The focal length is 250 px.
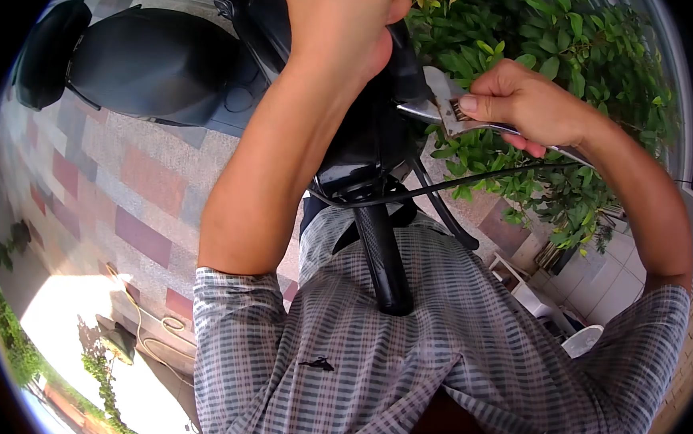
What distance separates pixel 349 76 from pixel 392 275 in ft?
0.589

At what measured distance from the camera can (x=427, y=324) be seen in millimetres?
192

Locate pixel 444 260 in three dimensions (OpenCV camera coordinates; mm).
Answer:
(122, 54, 288)

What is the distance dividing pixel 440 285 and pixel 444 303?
0.110ft

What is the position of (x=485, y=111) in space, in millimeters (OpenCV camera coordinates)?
(121, -93, 176)

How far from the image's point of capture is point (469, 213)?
1562 millimetres

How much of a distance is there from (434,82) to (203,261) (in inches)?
11.02

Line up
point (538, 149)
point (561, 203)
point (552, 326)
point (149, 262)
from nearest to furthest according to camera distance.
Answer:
point (538, 149) → point (561, 203) → point (552, 326) → point (149, 262)

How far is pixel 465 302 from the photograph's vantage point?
0.223 m

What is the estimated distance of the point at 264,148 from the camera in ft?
0.505

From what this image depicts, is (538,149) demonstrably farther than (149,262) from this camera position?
No

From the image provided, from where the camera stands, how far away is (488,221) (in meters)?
1.652

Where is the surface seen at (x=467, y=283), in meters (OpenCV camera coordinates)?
(0.136, 0.075, 0.245)

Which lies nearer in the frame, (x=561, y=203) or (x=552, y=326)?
(x=561, y=203)

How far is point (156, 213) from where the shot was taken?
134.1 cm

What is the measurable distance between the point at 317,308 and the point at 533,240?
2.327 metres

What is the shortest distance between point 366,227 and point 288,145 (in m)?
0.112

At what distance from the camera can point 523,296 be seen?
123.9 cm

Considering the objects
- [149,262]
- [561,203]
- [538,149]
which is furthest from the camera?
[149,262]

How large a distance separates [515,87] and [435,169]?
1.339m

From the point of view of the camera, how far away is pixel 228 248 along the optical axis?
0.197m

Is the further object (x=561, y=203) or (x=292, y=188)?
(x=561, y=203)

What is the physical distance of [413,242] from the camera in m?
0.319
